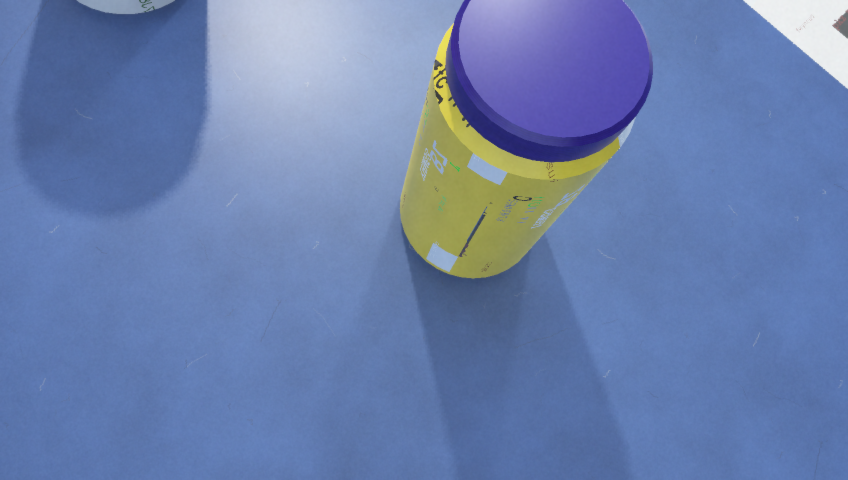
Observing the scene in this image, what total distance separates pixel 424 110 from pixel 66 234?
18.2cm

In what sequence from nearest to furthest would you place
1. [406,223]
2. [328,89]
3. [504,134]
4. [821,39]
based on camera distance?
[504,134] → [406,223] → [328,89] → [821,39]

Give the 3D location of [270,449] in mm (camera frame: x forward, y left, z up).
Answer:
(308, 65, -89)

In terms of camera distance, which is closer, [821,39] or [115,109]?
[115,109]

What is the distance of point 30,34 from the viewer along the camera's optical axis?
1.156ft

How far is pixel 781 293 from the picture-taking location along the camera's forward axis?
1.177 ft

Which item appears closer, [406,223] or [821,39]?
[406,223]

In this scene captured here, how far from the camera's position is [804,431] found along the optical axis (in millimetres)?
339

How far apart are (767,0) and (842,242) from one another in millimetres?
146

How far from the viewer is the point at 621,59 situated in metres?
0.21

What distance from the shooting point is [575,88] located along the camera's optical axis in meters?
0.21

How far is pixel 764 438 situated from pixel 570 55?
0.22 metres

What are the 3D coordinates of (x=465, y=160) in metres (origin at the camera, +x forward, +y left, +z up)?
(0.230, -0.013, 0.025)

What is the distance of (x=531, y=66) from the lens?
211 millimetres

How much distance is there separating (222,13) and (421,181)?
16.6 centimetres

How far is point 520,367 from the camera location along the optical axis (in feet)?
1.09

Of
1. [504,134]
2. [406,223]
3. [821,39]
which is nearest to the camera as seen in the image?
[504,134]

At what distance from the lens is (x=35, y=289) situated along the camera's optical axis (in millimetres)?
316

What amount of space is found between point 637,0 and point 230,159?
0.784 feet

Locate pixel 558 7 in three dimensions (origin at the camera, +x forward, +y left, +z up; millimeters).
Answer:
(218, -41, 70)

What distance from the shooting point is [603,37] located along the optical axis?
217 mm

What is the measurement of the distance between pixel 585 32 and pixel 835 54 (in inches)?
10.57
